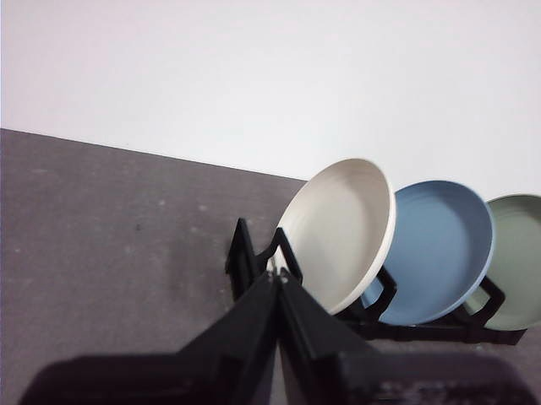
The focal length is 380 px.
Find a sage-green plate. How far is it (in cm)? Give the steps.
Location: (520, 258)
Endpoints: (513, 195), (513, 329)
Apparent size = 329 - 195 = 134 px
Actual size ≈ 19.3 cm
Depth = focal length × actual size / apparent size = 380 × 19.3 / 134 = 54.7 cm
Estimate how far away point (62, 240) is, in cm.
46.5
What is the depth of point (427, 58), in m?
0.796
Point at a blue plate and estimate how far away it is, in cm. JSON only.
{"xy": [440, 249], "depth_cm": 47.8}
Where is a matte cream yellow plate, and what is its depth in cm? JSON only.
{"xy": [342, 228], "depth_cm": 46.5}
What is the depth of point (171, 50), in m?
0.696
